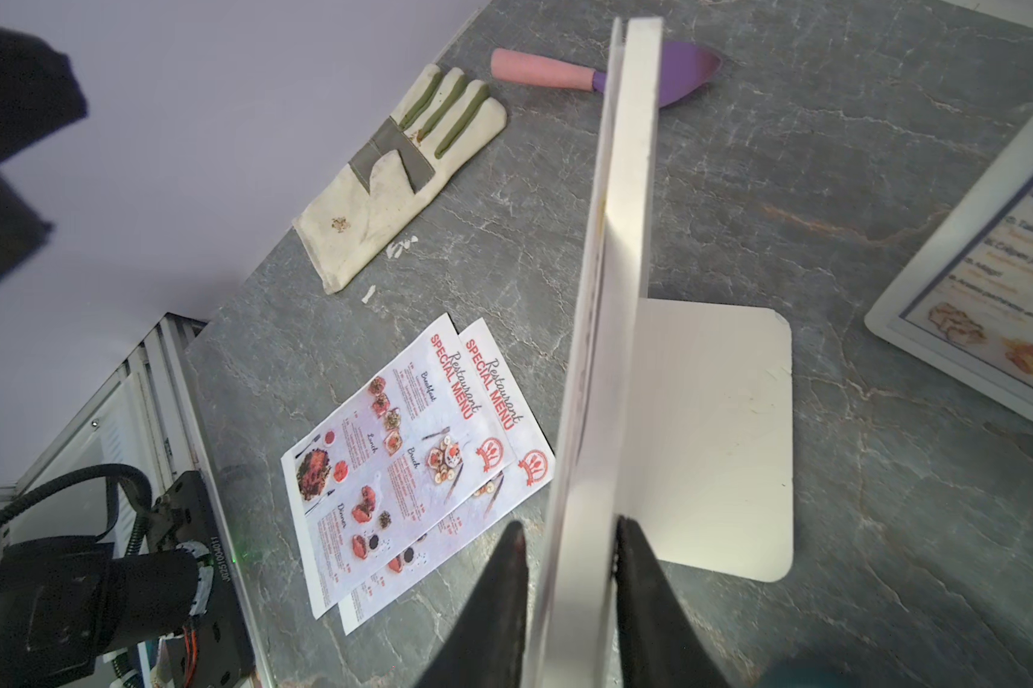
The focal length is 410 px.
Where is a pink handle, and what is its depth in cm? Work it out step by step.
Location: (525, 68)
Edge pixels: (491, 62), (592, 80)
Size in the image = sqrt((592 - 491)^2 + (80 - 62)^2) = 103 px
True size ≈ 9.9 cm
Depth = focal length * true size / size in the image = 410 * 9.9 / 103 = 39.4 cm
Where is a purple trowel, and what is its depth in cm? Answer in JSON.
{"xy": [691, 63], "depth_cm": 34.2}
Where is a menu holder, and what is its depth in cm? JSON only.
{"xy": [1012, 304], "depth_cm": 18.3}
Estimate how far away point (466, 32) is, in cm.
47.7
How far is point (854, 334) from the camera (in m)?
0.254
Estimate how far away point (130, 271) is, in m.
0.447
